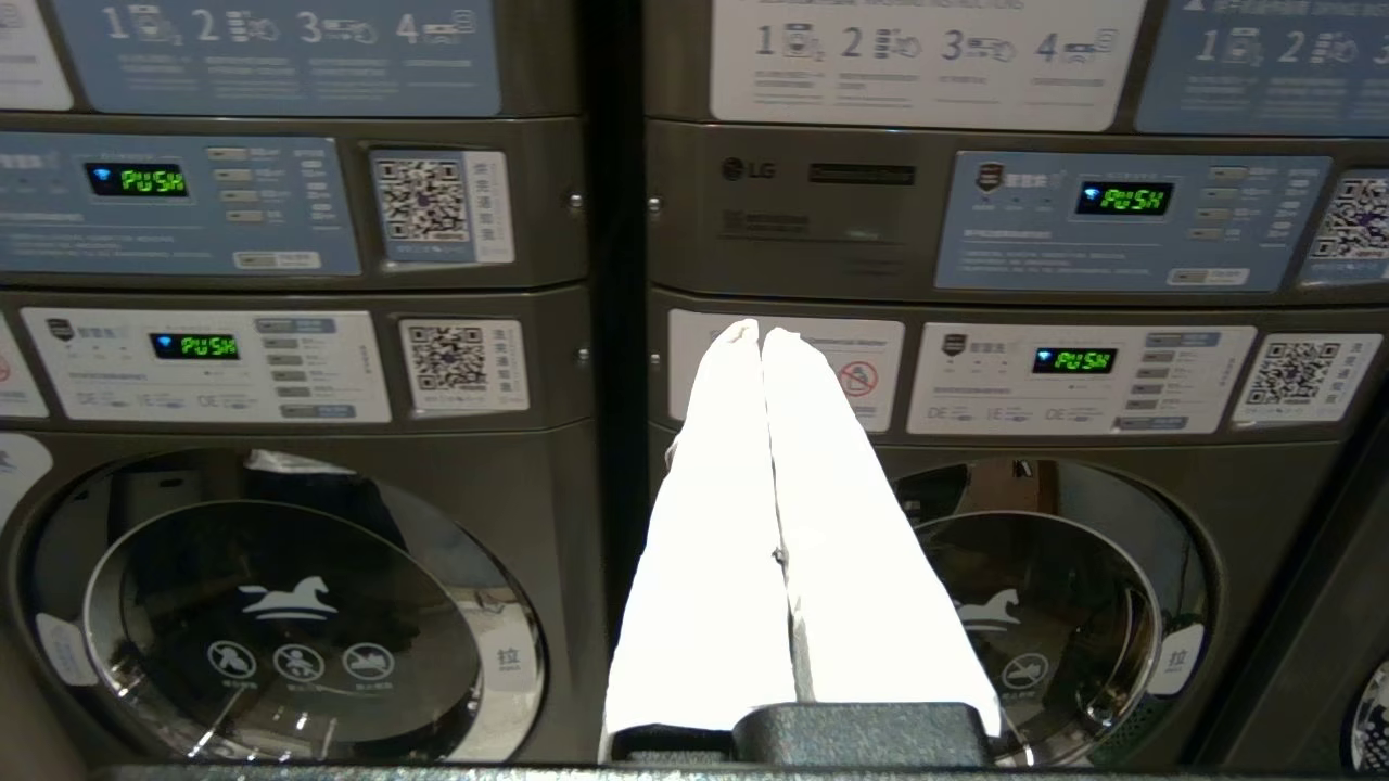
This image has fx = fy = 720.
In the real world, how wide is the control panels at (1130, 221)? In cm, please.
10.8

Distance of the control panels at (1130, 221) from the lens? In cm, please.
54.3

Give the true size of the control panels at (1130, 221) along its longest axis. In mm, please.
283

